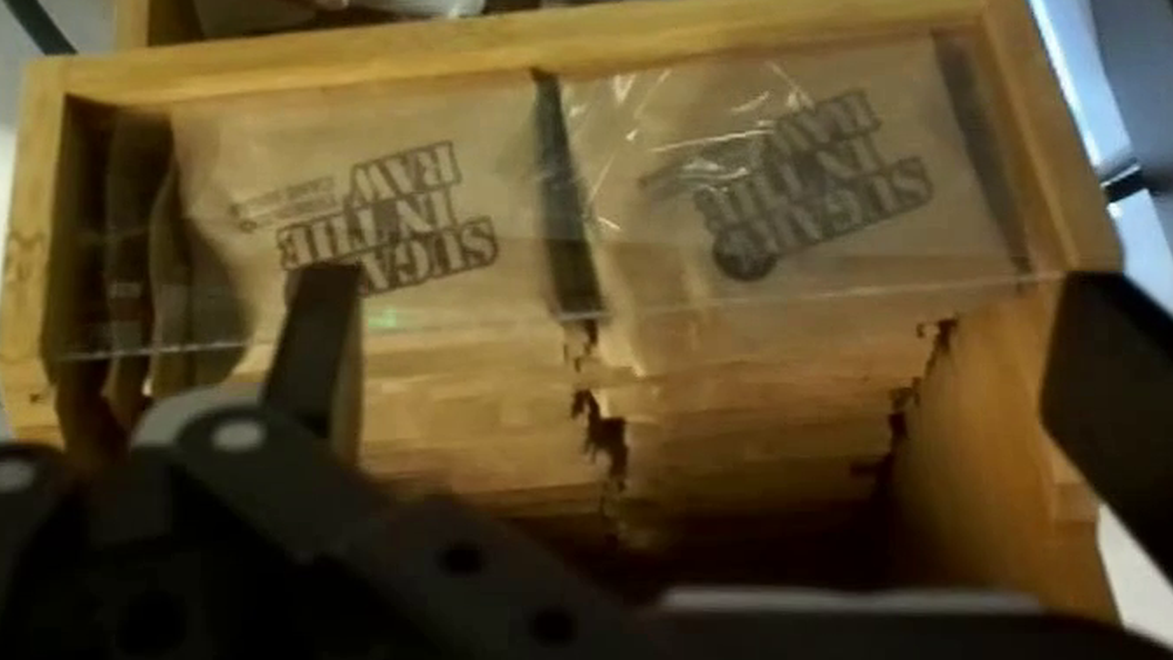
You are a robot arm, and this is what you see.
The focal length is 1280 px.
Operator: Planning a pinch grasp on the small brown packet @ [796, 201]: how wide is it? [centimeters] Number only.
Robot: 6.7
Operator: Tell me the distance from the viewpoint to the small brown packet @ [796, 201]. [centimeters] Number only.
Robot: 20.8
